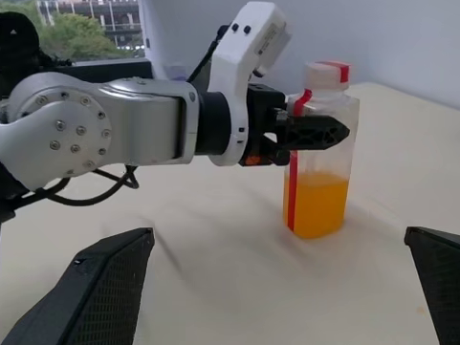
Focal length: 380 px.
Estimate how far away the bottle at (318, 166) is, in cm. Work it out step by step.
True size ≈ 16.0 cm
Opposite edges: (309, 238), (332, 62)
Apparent size = √((332 - 309)² + (238 - 62)²) = 177 px
Depth = focal length × true size / apparent size = 380 × 16.0 / 177 = 34.4 cm
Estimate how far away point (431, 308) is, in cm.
9.1
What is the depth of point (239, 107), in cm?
26.9
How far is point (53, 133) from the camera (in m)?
0.216
